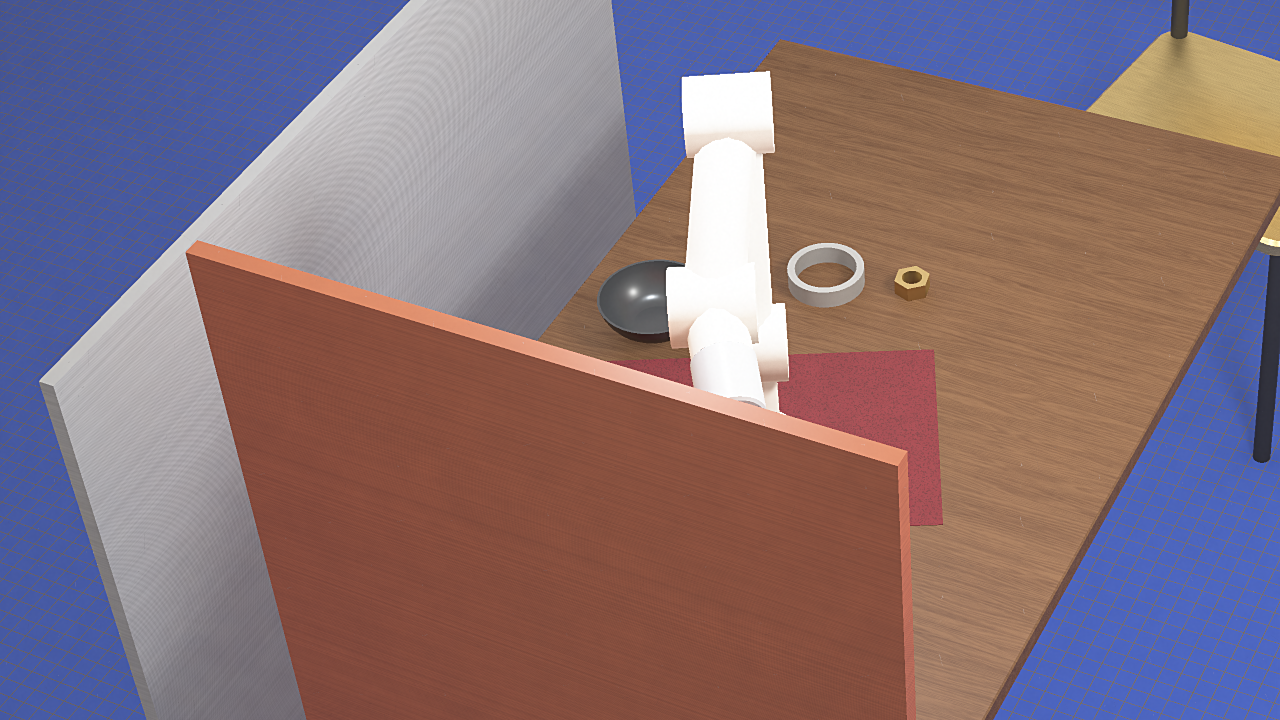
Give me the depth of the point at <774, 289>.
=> 11.1 ft
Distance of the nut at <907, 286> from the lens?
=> 10.9 ft
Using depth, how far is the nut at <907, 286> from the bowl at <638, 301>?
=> 1.1 ft
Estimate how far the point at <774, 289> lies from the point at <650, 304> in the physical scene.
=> 0.5 ft
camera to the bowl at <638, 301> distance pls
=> 11.0 ft
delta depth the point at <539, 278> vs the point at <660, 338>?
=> 2.1 ft
